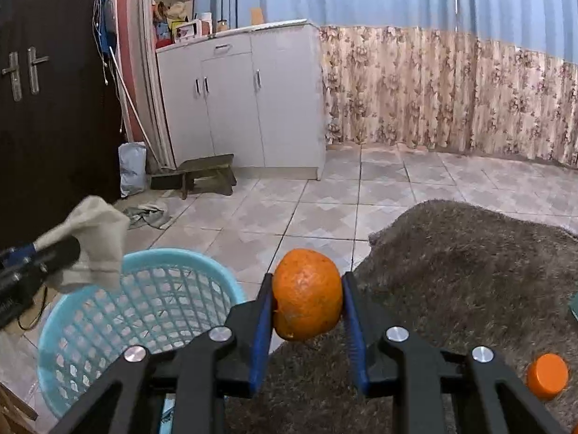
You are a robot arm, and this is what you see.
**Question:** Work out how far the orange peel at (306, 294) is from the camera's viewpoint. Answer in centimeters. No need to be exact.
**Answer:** About 10 centimeters

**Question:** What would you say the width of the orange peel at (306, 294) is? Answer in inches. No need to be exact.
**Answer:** About 1 inch

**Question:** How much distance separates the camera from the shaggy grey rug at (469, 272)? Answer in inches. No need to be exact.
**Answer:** About 10 inches

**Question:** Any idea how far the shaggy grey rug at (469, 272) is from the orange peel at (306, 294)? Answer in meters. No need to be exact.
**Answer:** About 0.23 meters

